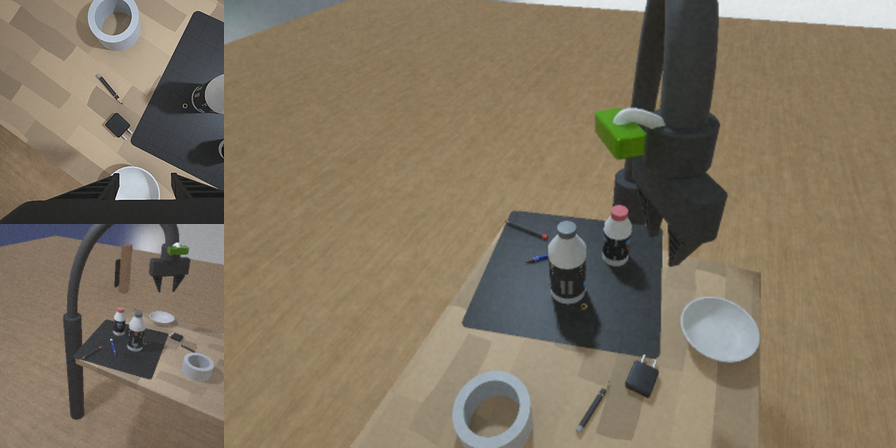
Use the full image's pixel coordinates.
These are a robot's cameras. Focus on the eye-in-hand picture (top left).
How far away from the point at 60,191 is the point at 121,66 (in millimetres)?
1106

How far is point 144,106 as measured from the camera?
364 mm

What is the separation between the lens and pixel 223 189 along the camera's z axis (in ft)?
1.050

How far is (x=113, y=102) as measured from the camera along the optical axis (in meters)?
0.383

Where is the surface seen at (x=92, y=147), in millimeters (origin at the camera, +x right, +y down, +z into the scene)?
(-42, 84, 397)

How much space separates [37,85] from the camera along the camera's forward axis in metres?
0.429

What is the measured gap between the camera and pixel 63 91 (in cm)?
41.3

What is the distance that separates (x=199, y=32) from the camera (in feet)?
1.083

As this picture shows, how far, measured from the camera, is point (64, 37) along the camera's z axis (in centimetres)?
41.1

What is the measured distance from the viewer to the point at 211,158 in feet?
1.069

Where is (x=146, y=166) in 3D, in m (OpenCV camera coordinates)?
(0.081, 0.126, 0.365)

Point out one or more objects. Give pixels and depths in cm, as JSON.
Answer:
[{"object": "charger", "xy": [118, 125], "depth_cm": 36.6}, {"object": "bowl", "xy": [136, 185], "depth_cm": 36.7}, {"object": "pencil", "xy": [109, 87], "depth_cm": 37.6}]
